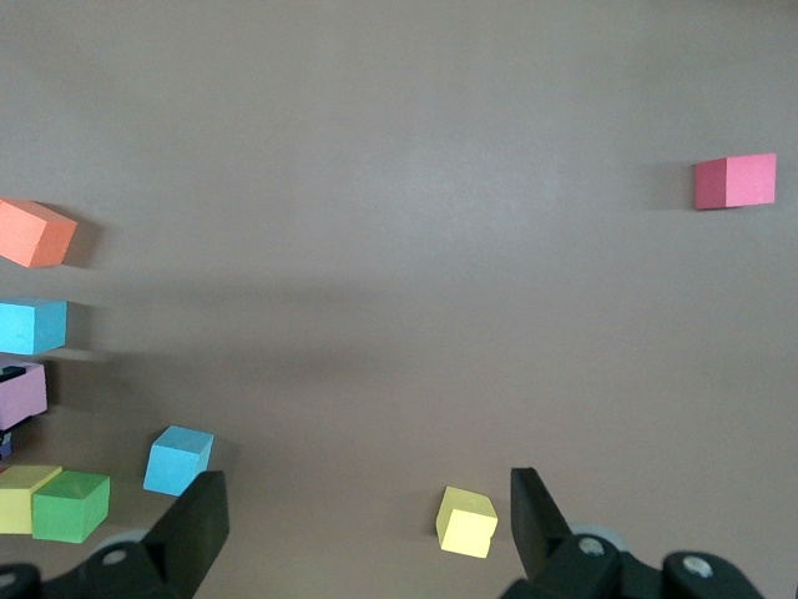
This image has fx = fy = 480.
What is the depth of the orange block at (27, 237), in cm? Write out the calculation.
True span: about 7.1 cm
Edge pixels: (18, 262), (40, 206)
Apparent span = sqrt((40 - 18)^2 + (262 - 206)^2) = 60 px
Distance = focal length * true span / apparent span = 480 * 7.1 / 60 = 56.8 cm
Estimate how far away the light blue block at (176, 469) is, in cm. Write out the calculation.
True span: about 8.2 cm
Edge pixels: (171, 495), (185, 429)
Apparent span = sqrt((185 - 171)^2 + (495 - 429)^2) = 67 px
Distance = focal length * true span / apparent span = 480 * 8.2 / 67 = 58.7 cm
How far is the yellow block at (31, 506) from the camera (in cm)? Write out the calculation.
True span: about 8.4 cm
Edge pixels: (31, 466), (31, 533)
Apparent span = 533 - 466 = 67 px
Distance = focal length * true span / apparent span = 480 * 8.4 / 67 = 60.2 cm
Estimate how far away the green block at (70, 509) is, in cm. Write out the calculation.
True span: about 8.3 cm
Edge pixels: (67, 540), (74, 472)
Apparent span = sqrt((74 - 67)^2 + (540 - 472)^2) = 68 px
Distance = focal length * true span / apparent span = 480 * 8.3 / 68 = 58.6 cm
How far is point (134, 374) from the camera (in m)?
0.637
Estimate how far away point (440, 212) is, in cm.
62.5
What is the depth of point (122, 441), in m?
0.648
